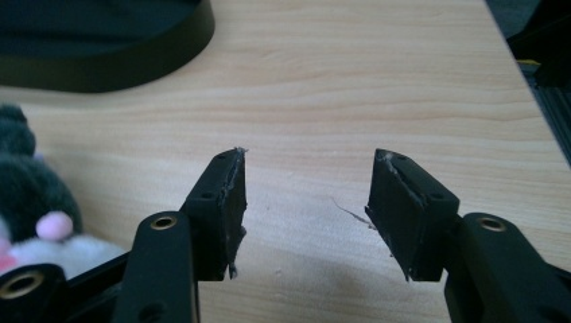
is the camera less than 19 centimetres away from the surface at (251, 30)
no

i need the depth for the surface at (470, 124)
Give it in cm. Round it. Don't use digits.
seventeen centimetres

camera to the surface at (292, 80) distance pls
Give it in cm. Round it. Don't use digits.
twenty centimetres

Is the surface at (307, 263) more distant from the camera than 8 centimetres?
yes

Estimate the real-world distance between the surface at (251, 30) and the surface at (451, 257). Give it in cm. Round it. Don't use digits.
twenty-three centimetres

